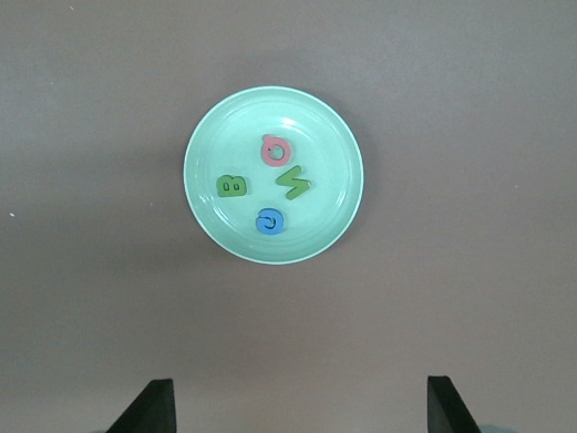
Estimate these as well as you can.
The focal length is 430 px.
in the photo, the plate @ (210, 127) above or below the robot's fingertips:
above
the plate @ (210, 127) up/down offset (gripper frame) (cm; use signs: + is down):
-13.4
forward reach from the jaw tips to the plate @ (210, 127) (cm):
32.3
